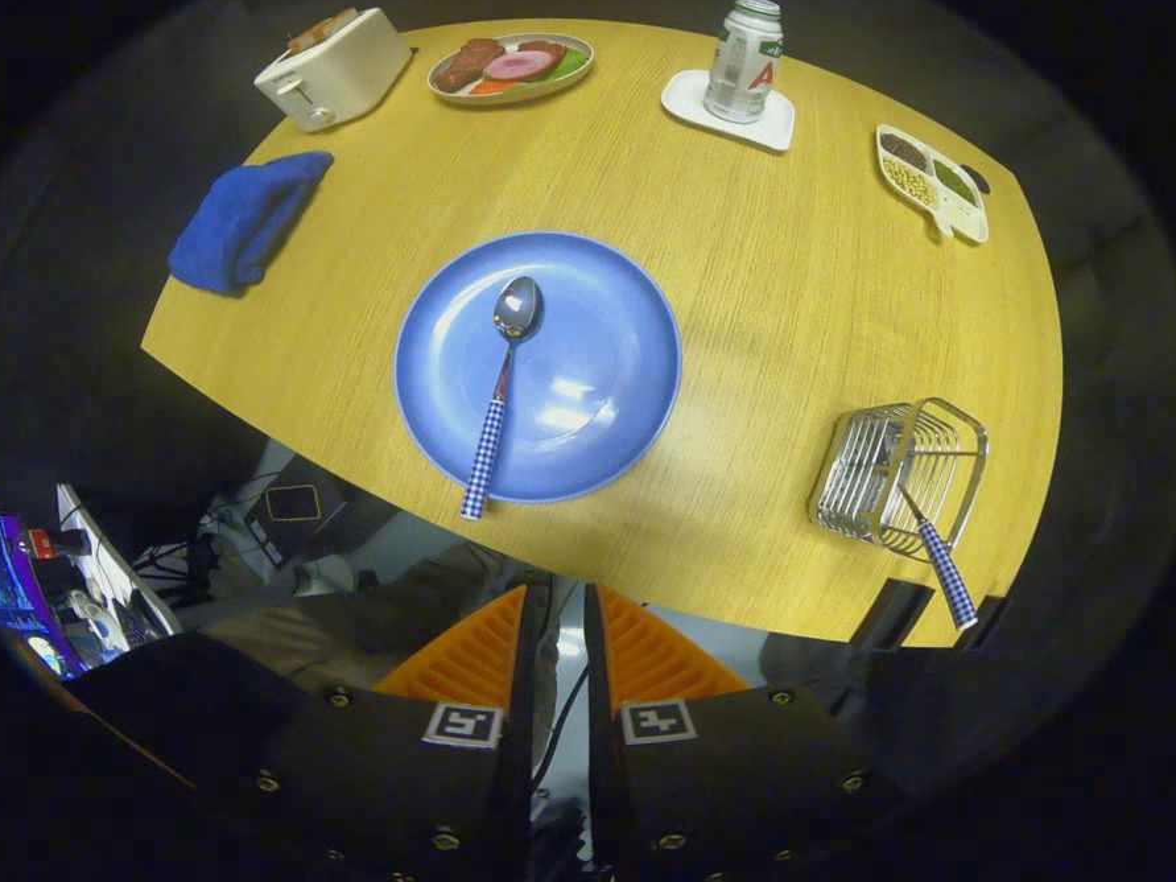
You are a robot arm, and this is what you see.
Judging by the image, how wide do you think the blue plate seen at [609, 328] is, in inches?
7.8 in
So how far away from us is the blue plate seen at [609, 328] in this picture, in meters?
That's 0.301 m.
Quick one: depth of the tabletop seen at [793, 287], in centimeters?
It's 29.5 cm away.
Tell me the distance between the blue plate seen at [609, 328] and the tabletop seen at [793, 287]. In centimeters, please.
Looks like 15.8 cm.
